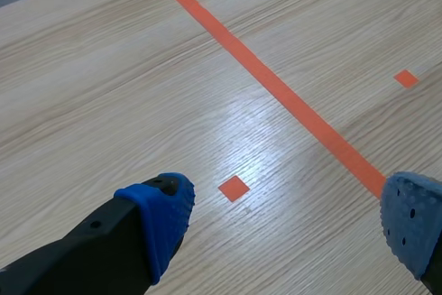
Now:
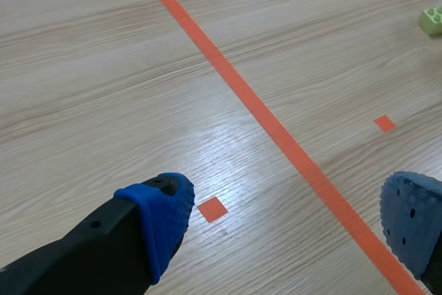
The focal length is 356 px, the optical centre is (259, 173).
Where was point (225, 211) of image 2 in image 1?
[247, 189]
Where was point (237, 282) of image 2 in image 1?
[266, 258]
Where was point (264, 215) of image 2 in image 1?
[287, 188]
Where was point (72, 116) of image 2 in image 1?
[87, 113]
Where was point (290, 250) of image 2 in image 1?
[316, 221]
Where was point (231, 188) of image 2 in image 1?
[251, 165]
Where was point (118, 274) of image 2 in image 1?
on the gripper
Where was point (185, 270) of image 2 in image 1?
[213, 251]
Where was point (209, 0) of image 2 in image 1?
out of view
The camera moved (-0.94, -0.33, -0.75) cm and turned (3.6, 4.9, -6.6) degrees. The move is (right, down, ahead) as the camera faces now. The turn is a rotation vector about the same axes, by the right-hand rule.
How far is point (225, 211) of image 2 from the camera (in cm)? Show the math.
In image 1: (247, 189)
Lens distortion: small
Without the rotation = (247, 189) rotated by (-3.6, -4.9, 6.6) degrees = (213, 208)
Disparity in x = 213 − 225 = -12 px
Pixels from centre = 213 − 259 = -46 px
Depth = (focal length × move right − pixels from centre × move ahead) / disparity = (356 × (-0.94) − (-46) × (-0.75)) / (-12) = (-334.64 − 34.5) / (-12) = -369.14 / (-12) = 30.8 cm
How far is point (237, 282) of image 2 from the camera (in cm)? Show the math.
In image 1: (266, 258)
Lens distortion: small
Without the rotation = (266, 258) rotated by (-3.6, -4.9, 6.6) degrees = (224, 281)
Disparity in x = 224 − 237 = -13 px
Pixels from centre = 224 − 259 = -35 px
Depth = (focal length × move right − pixels from centre × move ahead) / disparity = (356 × (-0.94) − (-35) × (-0.75)) / (-13) = (-334.64 − 26.25) / (-13) = -360.89 / (-13) = 27.8 cm
